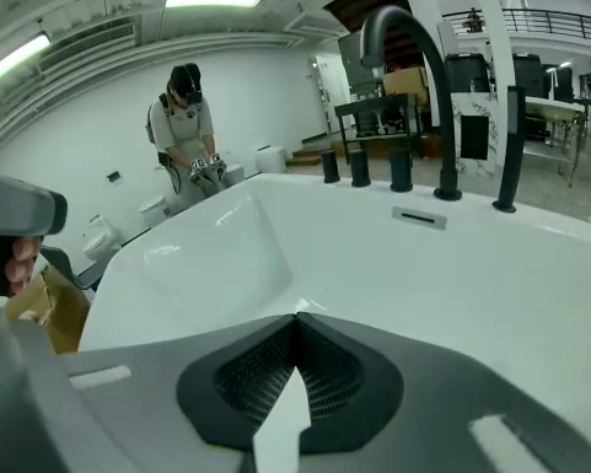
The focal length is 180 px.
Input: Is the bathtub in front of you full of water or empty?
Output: Empty
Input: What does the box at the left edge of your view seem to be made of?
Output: It seems to be made of brown cardboard.
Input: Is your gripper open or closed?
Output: Your gripper looks open, with its jaws spread apart and nothing held between them.
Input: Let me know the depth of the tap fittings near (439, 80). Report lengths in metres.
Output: The range from the camera to the tap fittings near (439, 80) is 0.2 meters.
